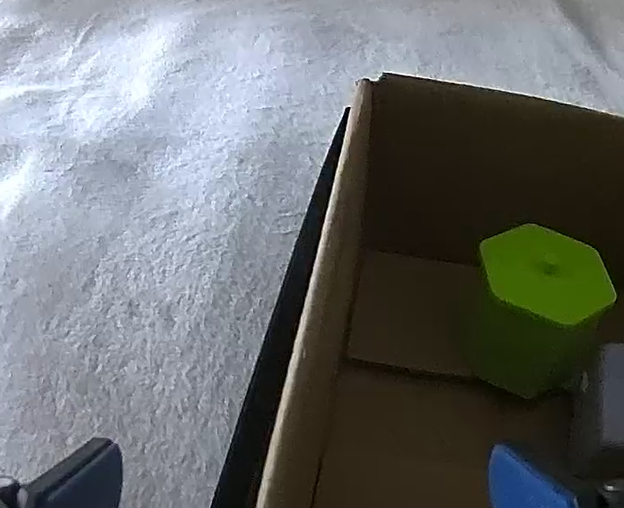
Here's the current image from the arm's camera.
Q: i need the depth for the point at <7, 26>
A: 55.7 centimetres
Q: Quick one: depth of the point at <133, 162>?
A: 36.9 centimetres
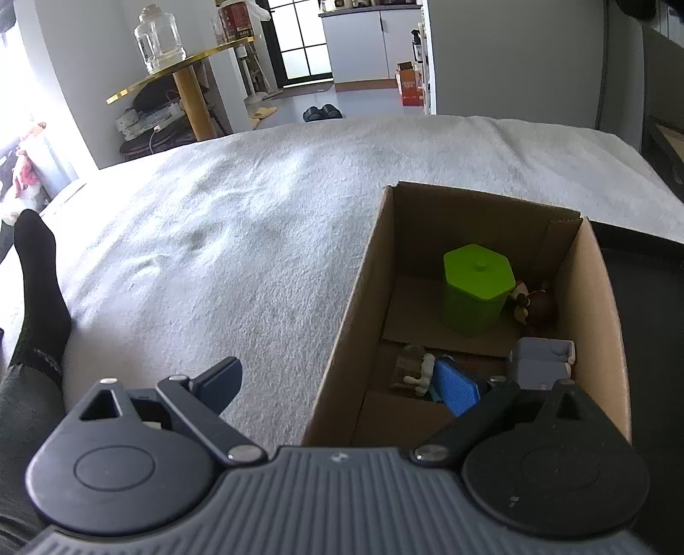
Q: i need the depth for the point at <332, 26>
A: 172.5 centimetres
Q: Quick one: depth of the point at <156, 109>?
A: 109.0 centimetres
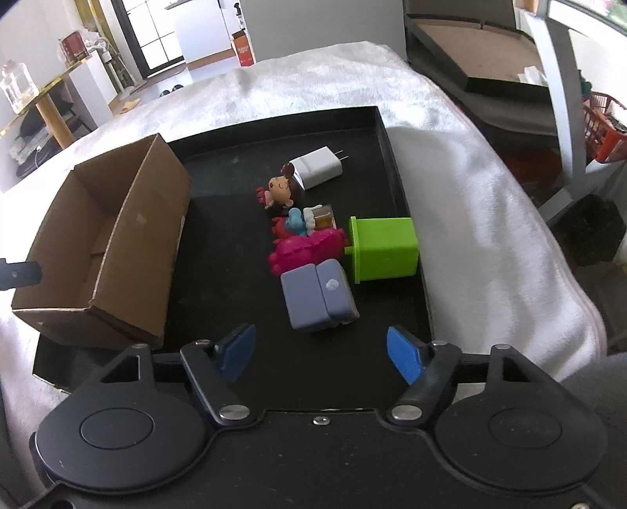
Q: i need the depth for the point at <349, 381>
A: 17.6 centimetres
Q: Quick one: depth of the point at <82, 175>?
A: 24.7 centimetres
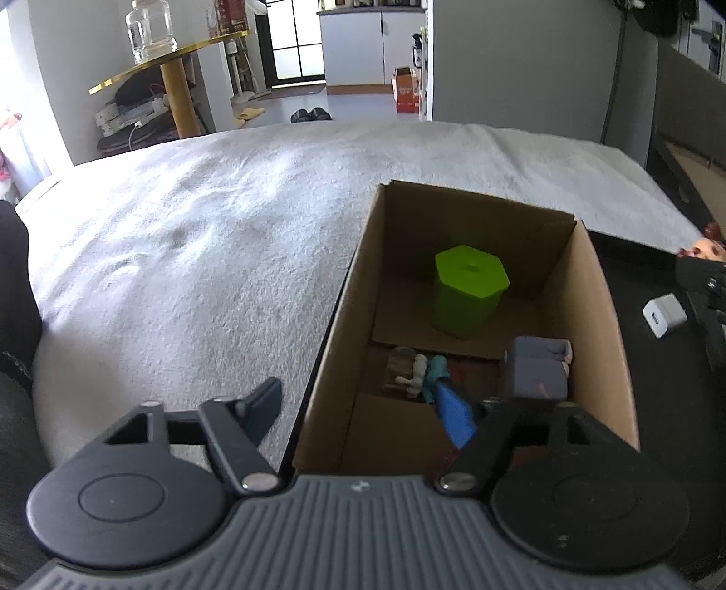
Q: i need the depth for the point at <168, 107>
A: 101.7 centimetres
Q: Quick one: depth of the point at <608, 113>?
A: 101.4 centimetres
